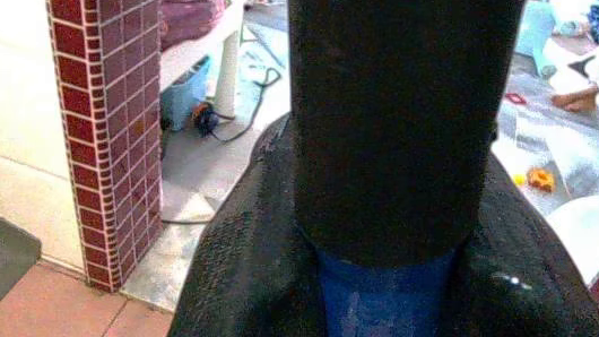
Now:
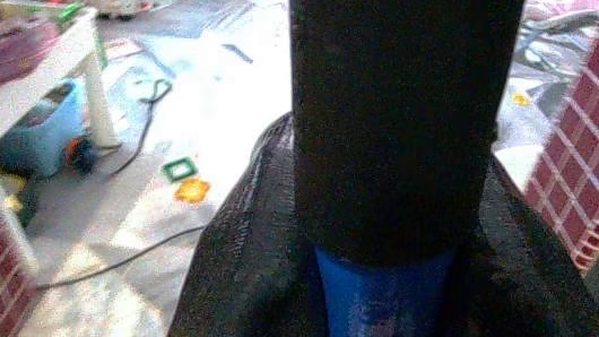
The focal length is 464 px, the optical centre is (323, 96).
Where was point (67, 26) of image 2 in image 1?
[226, 4]
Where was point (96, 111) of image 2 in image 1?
[225, 83]
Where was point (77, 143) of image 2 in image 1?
[204, 107]
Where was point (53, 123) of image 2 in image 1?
[189, 86]
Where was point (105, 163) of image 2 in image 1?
[222, 130]
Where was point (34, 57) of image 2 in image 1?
[210, 24]
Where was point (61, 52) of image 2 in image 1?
[222, 25]
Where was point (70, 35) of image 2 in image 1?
[229, 12]
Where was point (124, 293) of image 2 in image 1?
hidden
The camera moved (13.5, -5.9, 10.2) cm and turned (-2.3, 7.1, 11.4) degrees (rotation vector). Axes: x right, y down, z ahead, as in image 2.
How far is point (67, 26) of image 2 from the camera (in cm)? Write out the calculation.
In image 1: (226, 4)
Lens distortion: small
Corrected for the turn = (226, 4) rotated by (2.3, -7.1, -11.4) degrees = (144, 9)
Parallax in x = 144 - 67 = 77 px
Pixels from centre = 144 - 323 = -179 px
Depth = (focal length · move right - pixels from centre · move ahead) / parallax = (464 · 13.5 - (-179) · 10.2) / 77 = (6264 - (-1825.8)) / 77 = 8089.8 / 77 = 105.1 cm
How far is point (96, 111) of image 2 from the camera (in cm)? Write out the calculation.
In image 1: (225, 83)
Lens distortion: small
Corrected for the turn = (225, 83) rotated by (2.3, -7.1, -11.4) degrees = (161, 90)
Parallax in x = 161 - 96 = 65 px
Pixels from centre = 161 - 323 = -162 px
Depth = (focal length · move right - pixels from centre · move ahead) / parallax = (464 · 13.5 - (-162) · 10.2) / 65 = (6264 - (-1652.4)) / 65 = 7916.4 / 65 = 121.8 cm
